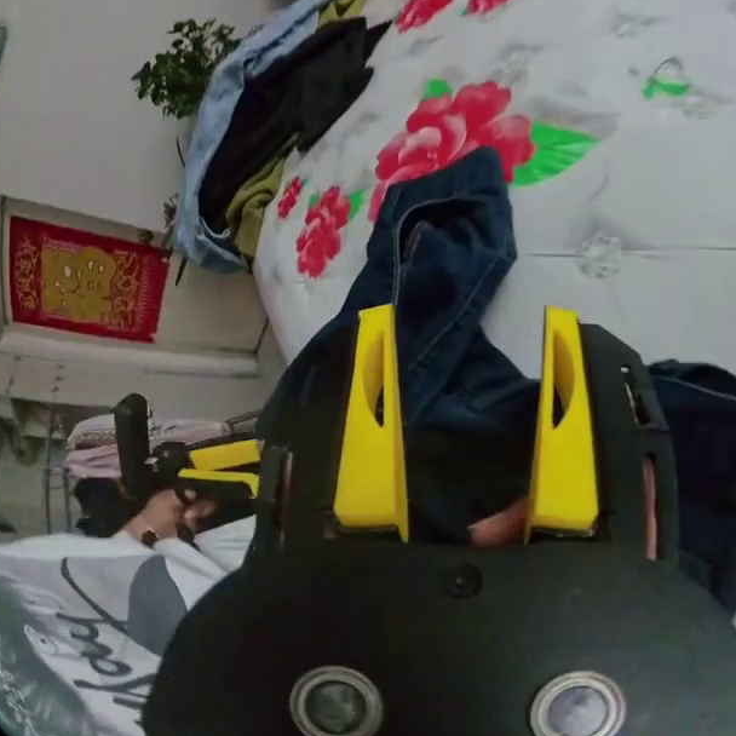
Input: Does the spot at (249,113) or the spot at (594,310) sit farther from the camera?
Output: spot at (249,113)
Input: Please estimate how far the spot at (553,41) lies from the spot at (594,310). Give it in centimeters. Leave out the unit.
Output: 27.9
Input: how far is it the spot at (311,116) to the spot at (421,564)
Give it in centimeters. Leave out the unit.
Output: 66.2
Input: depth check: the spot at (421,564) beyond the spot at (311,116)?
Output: No
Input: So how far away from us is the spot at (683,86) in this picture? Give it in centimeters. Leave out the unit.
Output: 11.4
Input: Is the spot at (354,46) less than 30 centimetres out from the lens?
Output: No
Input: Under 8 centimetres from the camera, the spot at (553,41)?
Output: No
